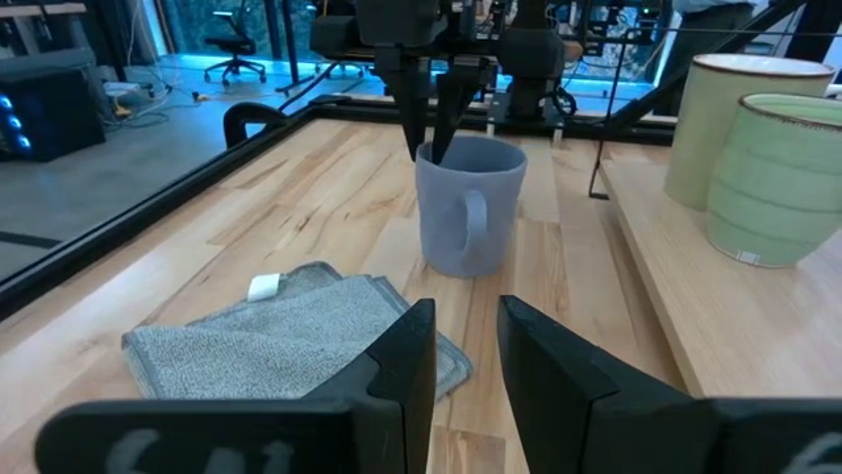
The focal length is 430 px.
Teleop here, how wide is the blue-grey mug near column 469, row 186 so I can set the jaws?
about 7.5 centimeters
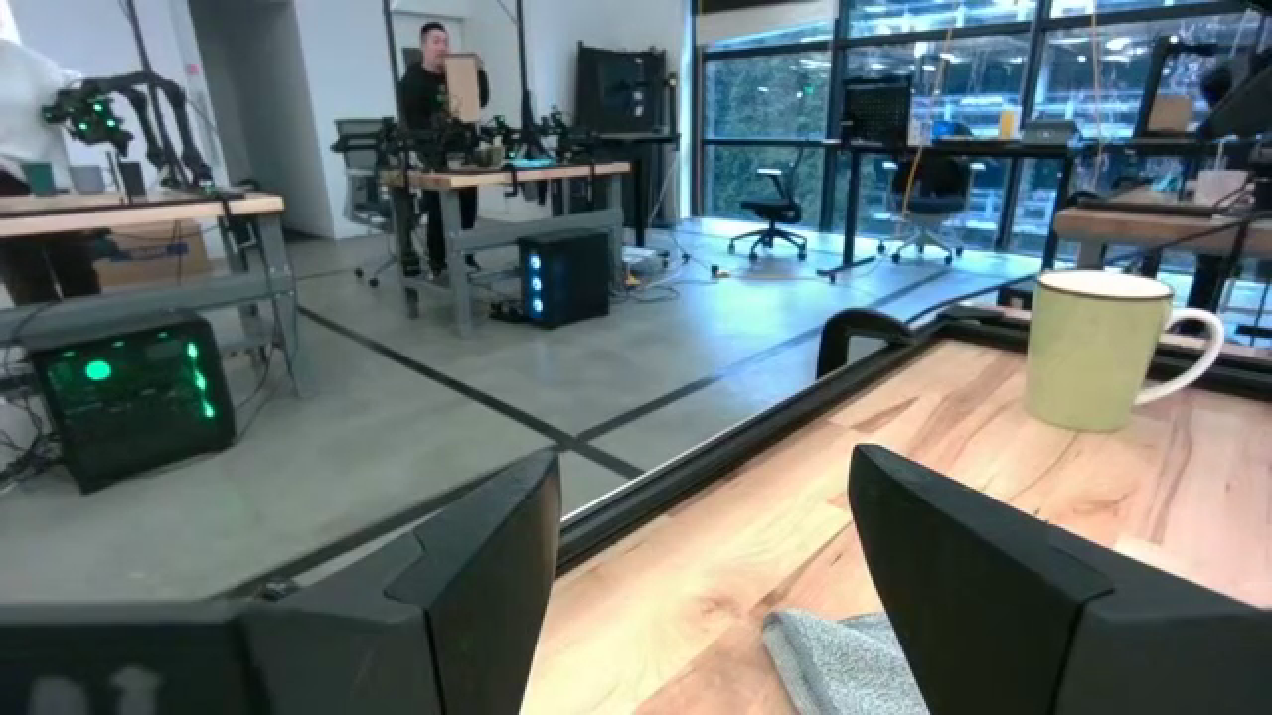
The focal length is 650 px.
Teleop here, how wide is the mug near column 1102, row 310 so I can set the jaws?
about 14.6 centimeters
